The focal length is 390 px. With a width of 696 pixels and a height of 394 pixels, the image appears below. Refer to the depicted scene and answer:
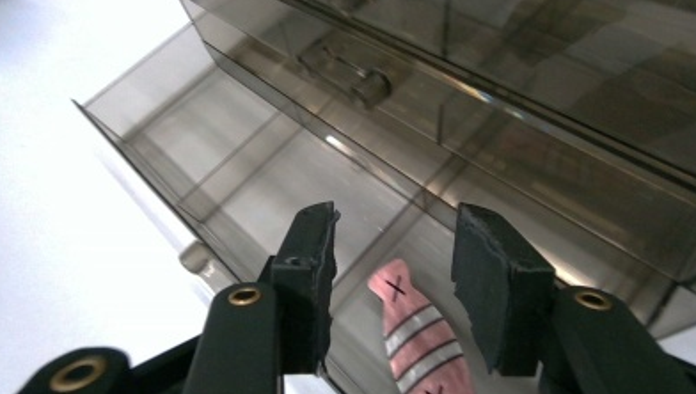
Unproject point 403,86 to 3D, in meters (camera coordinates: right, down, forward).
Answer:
(0.016, -0.033, 0.114)

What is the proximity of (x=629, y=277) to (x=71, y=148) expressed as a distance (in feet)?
0.85

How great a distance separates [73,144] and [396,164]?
175mm

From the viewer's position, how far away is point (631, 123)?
0.07 m

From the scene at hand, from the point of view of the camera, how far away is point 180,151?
0.19m

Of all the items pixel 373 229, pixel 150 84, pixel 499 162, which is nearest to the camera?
pixel 499 162

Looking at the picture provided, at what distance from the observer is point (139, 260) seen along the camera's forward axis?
166 mm

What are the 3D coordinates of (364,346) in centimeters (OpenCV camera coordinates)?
(0.6, 5.1, 13.0)

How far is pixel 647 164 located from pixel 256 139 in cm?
15.2

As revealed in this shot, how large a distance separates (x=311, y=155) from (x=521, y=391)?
119mm

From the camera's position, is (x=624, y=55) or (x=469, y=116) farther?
(x=469, y=116)

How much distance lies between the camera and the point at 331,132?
17.7cm

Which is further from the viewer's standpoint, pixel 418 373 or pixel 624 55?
pixel 418 373

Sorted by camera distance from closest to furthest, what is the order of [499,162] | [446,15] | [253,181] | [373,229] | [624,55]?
[624,55] → [446,15] → [499,162] → [373,229] → [253,181]

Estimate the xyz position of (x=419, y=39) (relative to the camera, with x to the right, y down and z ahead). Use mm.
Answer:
(18, -39, 96)

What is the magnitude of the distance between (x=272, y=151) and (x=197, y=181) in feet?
0.12

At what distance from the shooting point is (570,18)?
67 millimetres

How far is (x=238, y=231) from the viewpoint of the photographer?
16.2 cm

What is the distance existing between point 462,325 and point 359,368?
3.7 centimetres

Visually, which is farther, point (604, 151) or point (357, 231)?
point (357, 231)

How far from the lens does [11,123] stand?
0.23 m

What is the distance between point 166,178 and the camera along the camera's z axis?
7.22 inches

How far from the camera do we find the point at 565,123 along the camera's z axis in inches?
3.26
